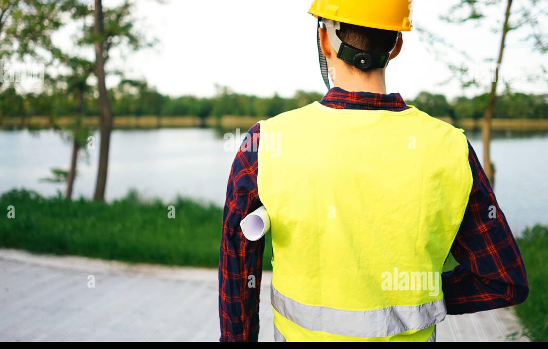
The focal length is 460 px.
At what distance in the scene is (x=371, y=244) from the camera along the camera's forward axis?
1.27 m

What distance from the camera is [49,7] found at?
331 inches

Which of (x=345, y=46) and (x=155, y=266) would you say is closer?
(x=345, y=46)

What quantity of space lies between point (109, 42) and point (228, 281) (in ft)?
32.7

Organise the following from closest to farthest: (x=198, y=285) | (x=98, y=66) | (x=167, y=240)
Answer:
1. (x=198, y=285)
2. (x=167, y=240)
3. (x=98, y=66)

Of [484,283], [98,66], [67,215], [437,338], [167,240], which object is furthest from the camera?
[98,66]

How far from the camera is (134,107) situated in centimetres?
1099

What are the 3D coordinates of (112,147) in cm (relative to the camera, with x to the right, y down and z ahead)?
(-1492, -249, 4219)

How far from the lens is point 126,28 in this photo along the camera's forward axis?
9.95 m

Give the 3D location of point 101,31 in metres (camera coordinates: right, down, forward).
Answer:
(-3.54, -2.94, 9.31)

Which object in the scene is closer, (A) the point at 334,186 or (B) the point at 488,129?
(A) the point at 334,186

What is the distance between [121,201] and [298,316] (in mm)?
6368

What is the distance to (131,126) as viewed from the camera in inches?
2711

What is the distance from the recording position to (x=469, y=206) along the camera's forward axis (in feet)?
4.43

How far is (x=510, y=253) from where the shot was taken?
1.38 metres

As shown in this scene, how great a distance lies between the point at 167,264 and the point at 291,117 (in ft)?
12.6

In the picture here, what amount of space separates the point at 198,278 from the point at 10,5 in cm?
666

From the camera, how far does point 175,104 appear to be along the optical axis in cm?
5054

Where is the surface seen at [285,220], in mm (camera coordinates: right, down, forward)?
(29, 122, 1225)

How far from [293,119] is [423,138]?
0.35 m

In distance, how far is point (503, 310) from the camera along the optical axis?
3.97 m

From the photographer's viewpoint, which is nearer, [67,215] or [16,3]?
[67,215]
